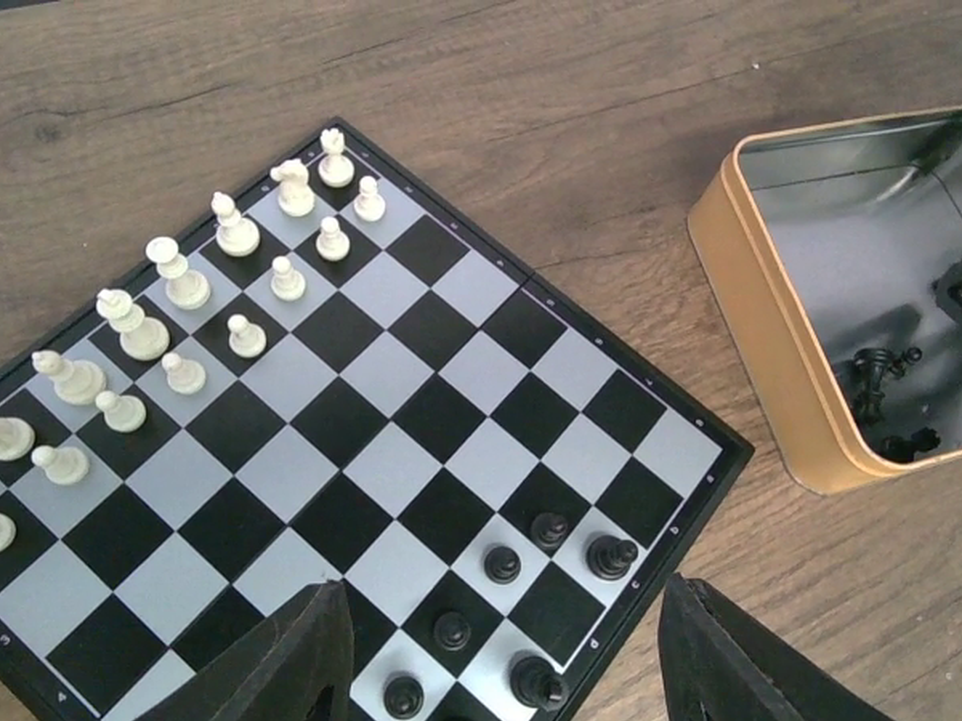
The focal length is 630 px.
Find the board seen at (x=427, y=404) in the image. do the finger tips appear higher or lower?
lower
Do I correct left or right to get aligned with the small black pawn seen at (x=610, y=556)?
right
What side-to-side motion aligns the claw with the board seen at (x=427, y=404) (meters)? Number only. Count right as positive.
-0.04
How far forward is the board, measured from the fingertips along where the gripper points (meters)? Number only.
0.19
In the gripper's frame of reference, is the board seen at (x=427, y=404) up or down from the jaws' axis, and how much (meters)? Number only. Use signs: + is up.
-0.06
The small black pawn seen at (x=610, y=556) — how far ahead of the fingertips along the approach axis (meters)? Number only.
0.14
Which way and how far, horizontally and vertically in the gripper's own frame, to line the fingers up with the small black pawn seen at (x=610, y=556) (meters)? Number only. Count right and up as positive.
[0.04, -0.10]
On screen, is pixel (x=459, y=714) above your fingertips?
no
